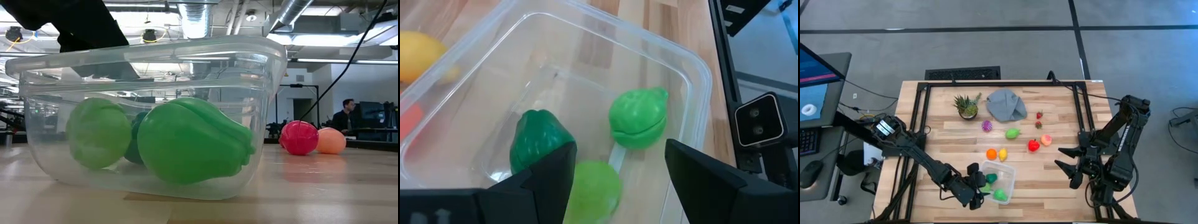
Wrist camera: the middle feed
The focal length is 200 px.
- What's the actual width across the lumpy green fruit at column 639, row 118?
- about 46 mm
